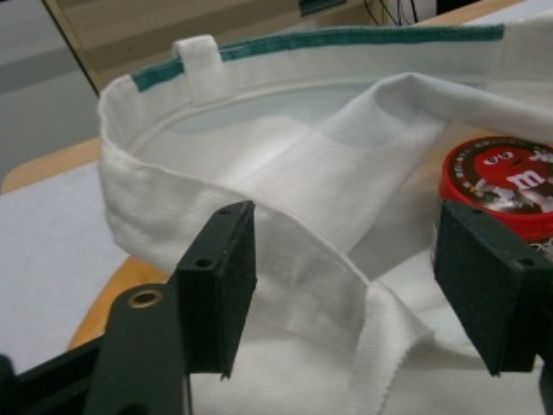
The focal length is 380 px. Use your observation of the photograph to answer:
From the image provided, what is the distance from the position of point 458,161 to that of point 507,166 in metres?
0.023

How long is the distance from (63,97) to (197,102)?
1236mm

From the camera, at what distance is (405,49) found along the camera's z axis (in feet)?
0.660

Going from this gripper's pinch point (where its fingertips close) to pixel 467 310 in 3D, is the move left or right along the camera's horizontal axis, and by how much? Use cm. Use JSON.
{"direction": "right", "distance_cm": 2.4}

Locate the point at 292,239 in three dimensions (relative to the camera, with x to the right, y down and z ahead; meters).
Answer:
(0.006, 0.011, 0.126)

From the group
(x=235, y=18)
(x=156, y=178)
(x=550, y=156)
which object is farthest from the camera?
(x=235, y=18)

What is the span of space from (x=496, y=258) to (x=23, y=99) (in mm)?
1427

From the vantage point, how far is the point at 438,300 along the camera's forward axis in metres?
0.213

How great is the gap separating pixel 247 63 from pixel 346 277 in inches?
5.78

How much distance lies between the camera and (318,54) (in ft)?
0.689

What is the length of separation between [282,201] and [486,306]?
125mm

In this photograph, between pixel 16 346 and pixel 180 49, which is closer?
pixel 180 49

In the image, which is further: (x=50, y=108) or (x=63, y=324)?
(x=50, y=108)

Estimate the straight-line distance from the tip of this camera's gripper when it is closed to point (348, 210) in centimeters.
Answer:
8.9

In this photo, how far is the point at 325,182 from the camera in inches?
7.63

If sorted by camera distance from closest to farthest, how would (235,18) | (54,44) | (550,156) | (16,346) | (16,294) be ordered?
(550,156) → (16,346) → (16,294) → (54,44) → (235,18)

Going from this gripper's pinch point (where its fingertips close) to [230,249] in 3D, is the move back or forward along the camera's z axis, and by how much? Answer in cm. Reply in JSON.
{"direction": "back", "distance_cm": 3.3}

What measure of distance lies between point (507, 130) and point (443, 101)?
0.037m

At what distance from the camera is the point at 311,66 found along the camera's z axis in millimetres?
213

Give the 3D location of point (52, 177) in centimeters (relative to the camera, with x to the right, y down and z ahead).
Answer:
(-22.5, -3.0, 39.7)

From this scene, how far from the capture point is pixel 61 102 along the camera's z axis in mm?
1244

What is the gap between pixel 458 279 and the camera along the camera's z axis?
3.39 inches

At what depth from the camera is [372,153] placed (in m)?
0.195

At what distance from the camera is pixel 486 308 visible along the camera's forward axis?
0.074 m

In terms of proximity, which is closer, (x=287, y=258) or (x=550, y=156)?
(x=287, y=258)

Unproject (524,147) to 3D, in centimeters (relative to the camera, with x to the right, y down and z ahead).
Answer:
(12.9, -3.1, 18.5)

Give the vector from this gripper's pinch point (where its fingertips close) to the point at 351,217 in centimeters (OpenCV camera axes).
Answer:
(2.2, -0.2, 8.9)
